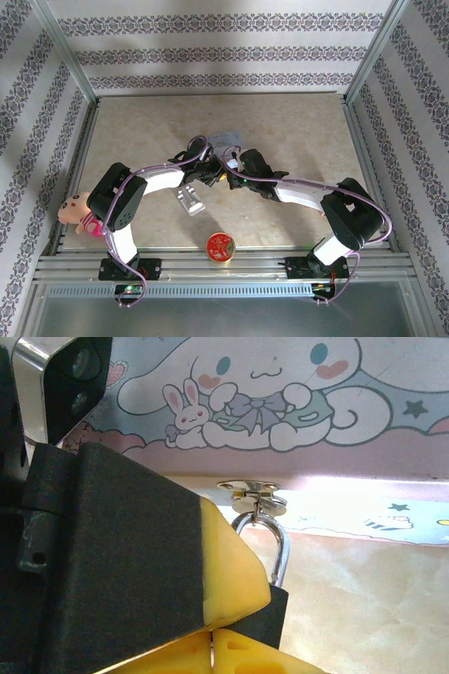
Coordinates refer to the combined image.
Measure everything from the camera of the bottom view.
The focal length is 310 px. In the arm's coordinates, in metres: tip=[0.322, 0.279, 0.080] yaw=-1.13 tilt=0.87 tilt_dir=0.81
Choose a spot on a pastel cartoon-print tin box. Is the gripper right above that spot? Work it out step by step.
Pastel cartoon-print tin box: at (272, 408)
Spot straight below the gripper: (210, 647)
Error right in the image ≈ 0.026 m
Error up in the image ≈ 0.074 m
Image right, in the arm's axes = (cos(yaw), sin(yaw)) = (cos(-1.13), sin(-1.13)) = (0.427, -0.904)
Image up, in the arm's axes = (-sin(yaw), cos(yaw)) = (0.904, 0.427)
Move = error right × image right + error up × image up = 0.026 × (0.427, -0.904) + 0.074 × (0.904, 0.427) = (0.078, 0.008) m
Target = tip + move = (0.322, 0.279) + (0.078, 0.008) = (0.400, 0.287) m
Length of the move = √(0.078² + 0.008²) = 0.078 m
Lined up (within 0.02 m)? 0.078 ≥ 0.02, so no
